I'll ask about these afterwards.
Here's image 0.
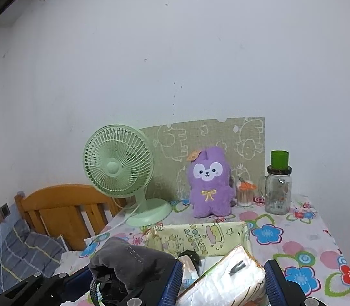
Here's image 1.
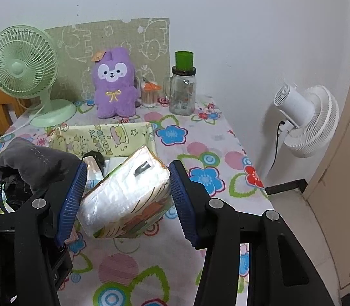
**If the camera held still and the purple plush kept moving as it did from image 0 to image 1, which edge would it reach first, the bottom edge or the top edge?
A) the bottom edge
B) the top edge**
B)

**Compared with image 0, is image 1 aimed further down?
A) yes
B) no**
A)

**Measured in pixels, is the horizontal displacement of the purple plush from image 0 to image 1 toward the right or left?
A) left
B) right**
A)

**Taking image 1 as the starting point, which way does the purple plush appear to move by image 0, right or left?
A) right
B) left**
A)

